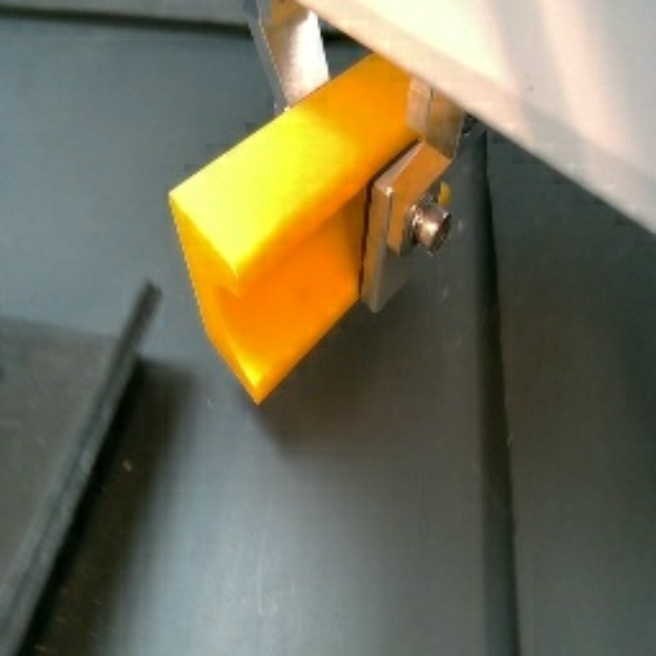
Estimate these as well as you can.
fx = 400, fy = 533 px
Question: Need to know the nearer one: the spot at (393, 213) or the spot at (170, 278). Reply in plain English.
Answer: Out of the spot at (393, 213) and the spot at (170, 278), closest to the camera is the spot at (393, 213).

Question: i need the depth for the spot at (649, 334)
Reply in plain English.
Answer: The distance between the lens and the spot at (649, 334) is 111 mm.

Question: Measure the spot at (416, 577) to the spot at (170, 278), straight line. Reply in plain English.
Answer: A straight line from the spot at (416, 577) to the spot at (170, 278) would be 139 mm long.

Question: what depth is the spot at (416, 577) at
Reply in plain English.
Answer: Seen from the camera, the spot at (416, 577) lies at a depth of 123 mm.

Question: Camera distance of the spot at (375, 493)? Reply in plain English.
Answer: From the lens, the spot at (375, 493) is about 136 mm away.

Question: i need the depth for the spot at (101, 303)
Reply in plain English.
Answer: The depth of the spot at (101, 303) is 179 mm.

